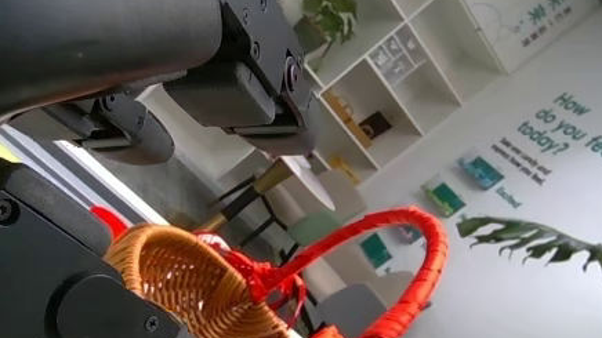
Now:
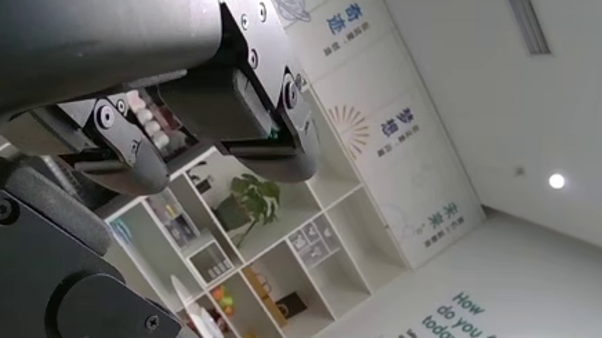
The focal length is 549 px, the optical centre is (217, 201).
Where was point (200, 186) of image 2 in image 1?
hidden
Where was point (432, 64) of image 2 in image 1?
out of view
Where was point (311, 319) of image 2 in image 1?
[397, 137]
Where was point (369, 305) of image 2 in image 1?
[459, 117]
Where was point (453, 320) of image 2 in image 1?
[553, 124]
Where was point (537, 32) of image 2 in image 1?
out of view
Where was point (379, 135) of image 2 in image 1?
out of view
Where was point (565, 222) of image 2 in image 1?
out of view
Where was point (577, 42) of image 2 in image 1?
out of view
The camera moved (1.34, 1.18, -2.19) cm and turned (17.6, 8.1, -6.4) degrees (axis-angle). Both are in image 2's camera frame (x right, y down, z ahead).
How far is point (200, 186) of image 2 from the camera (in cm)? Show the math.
Match in image 1: hidden, so can't triangulate
Depth by eye ~ 406.3 cm
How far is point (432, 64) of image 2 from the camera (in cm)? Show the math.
Match in image 1: out of view, so can't triangulate
Depth by eye ~ 356.4 cm
